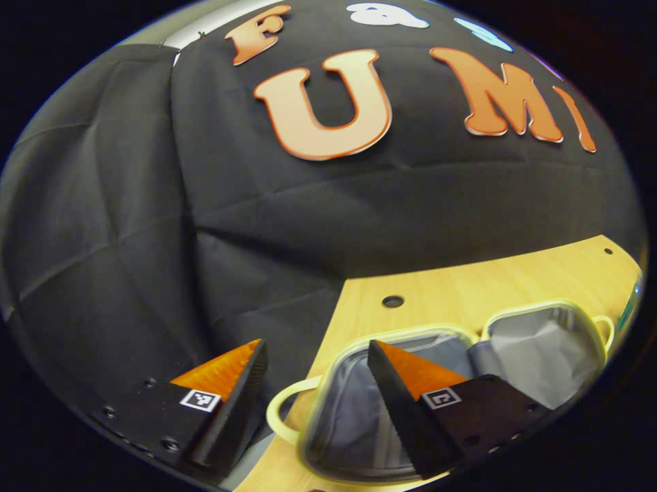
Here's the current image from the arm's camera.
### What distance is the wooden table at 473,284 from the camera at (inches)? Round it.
19 inches

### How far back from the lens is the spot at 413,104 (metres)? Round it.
0.37 metres

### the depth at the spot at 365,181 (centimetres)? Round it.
50 centimetres

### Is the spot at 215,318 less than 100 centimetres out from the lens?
yes

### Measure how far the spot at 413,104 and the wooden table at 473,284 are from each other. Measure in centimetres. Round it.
53 centimetres

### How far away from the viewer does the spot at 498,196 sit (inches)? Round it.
17 inches

